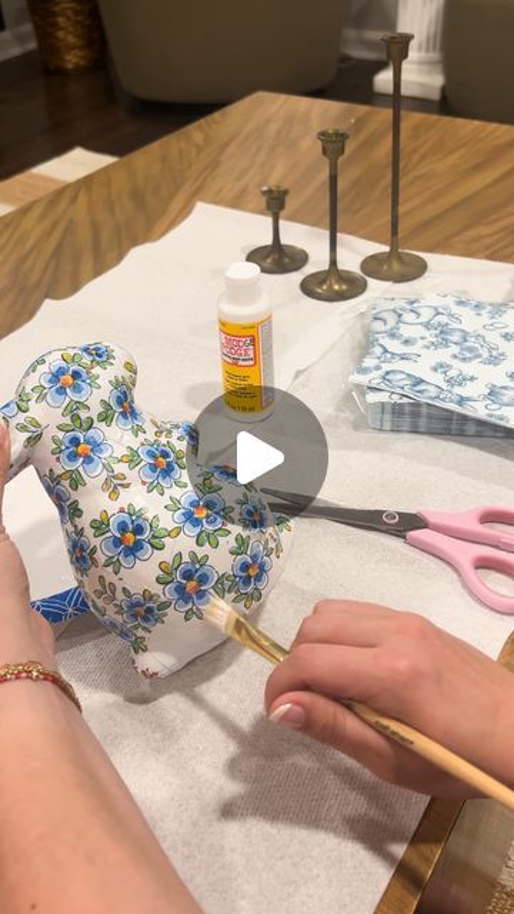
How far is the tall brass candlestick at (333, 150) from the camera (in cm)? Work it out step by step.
Edge pixels: (344, 130), (323, 302)
Physical span ≈ 19.9 cm
Span in the image = √((344 − 323)² + (302 − 130)²) = 173 px
Focal length ≈ 850 px
Distance = focal length × physical span / span in the image = 850 × 19.9 / 173 = 97.8 cm
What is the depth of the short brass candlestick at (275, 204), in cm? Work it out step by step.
Edge pixels: (278, 185), (278, 274)
Physical span ≈ 10.8 cm
Span in the image = 274 − 185 = 89 px
Distance = focal length × physical span / span in the image = 850 × 10.8 / 89 = 103.1 cm
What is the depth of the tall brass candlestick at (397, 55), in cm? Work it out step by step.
Edge pixels: (396, 32), (394, 282)
Physical span ≈ 29.4 cm
Span in the image = √((396 − 394)² + (282 − 32)²) = 250 px
Distance = focal length × physical span / span in the image = 850 × 29.4 / 250 = 100.0 cm
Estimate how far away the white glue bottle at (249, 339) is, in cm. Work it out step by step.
Edge pixels: (241, 262), (250, 415)
Physical span ≈ 13.4 cm
Span in the image = √((250 − 241)² + (415 − 262)²) = 153 px
Distance = focal length × physical span / span in the image = 850 × 13.4 / 153 = 74.4 cm
